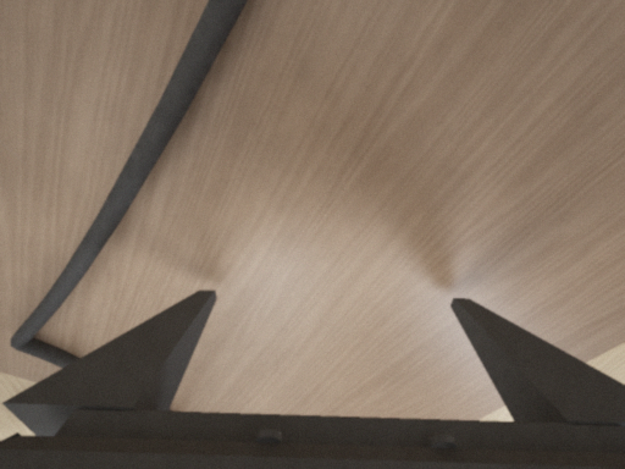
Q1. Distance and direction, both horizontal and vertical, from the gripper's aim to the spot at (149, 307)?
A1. 3 in left, 0 in down

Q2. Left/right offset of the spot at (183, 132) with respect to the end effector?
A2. 2 in left

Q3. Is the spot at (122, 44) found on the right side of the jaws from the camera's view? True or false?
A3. false

